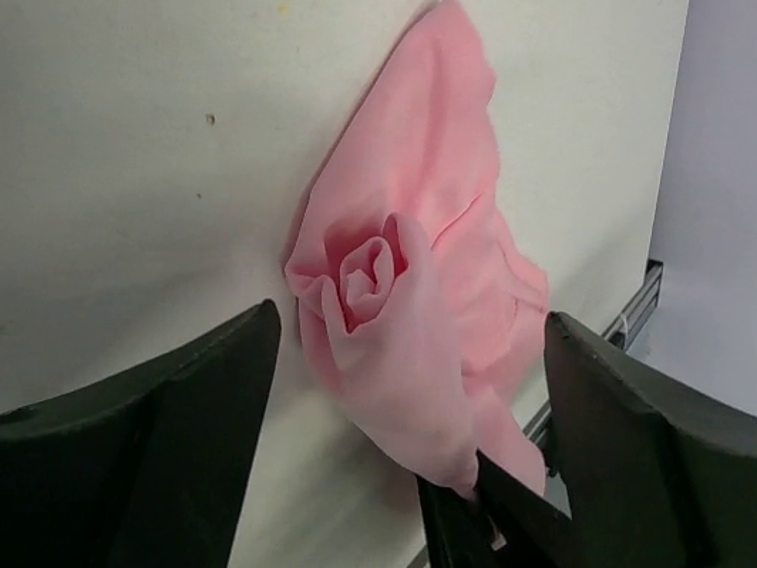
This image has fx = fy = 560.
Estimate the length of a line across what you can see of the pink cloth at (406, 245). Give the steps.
Physical span ≈ 17.0 cm
Opposite edges: (368, 95), (470, 490)
Apparent span = √((470 - 368)² + (490 - 95)²) = 408 px
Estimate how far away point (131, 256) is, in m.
0.153
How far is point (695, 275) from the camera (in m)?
0.780
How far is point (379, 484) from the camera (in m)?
0.292
